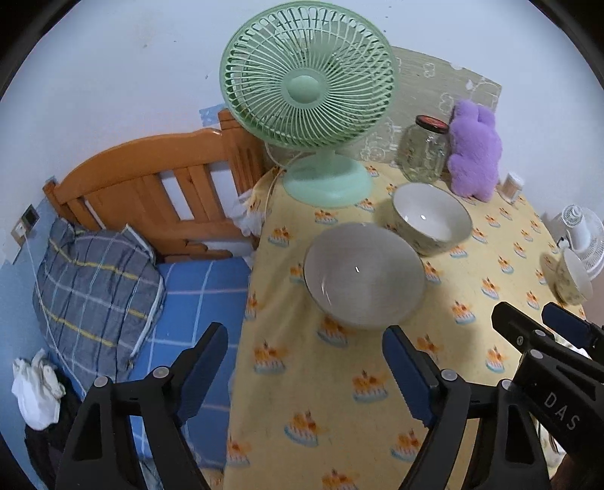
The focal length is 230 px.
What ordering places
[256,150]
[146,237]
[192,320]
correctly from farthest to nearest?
1. [146,237]
2. [192,320]
3. [256,150]

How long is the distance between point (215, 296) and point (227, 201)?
26.5 cm

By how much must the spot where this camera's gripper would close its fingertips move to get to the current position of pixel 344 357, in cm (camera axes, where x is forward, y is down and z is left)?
(11.0, 6.9, -4.4)

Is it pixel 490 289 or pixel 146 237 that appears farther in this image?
pixel 146 237

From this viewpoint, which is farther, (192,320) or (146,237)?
(146,237)

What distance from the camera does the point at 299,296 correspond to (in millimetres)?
286

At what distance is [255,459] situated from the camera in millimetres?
170

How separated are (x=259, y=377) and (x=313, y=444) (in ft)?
0.307

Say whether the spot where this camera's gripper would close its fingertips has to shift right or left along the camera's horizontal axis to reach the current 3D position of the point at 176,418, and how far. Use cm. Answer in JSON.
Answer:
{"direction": "left", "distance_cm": 4.0}

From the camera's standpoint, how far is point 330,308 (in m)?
0.208

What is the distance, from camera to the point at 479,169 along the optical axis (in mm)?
353

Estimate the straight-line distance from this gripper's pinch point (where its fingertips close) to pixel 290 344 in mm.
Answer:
132

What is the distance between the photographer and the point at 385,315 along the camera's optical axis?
8.13 inches

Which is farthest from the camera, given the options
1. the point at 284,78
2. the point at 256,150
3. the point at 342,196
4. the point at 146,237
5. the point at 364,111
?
the point at 146,237

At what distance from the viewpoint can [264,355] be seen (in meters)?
0.241

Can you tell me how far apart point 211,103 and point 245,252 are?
480mm

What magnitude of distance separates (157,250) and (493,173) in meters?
1.050

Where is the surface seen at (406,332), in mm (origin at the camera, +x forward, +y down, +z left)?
(253, 83, -123)

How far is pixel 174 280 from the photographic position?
2.153 ft

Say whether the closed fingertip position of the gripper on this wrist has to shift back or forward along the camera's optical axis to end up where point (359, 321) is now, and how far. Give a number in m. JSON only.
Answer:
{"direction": "forward", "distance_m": 0.067}

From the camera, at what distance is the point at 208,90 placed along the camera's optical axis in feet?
1.167

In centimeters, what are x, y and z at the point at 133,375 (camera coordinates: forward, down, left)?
(48.7, 33.3, 50.7)

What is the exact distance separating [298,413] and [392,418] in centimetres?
10.0

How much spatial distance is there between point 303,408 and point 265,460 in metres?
0.073

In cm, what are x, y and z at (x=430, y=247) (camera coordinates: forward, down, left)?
(26.9, -2.1, -16.2)

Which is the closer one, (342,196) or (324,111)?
(324,111)

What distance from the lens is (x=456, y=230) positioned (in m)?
0.292
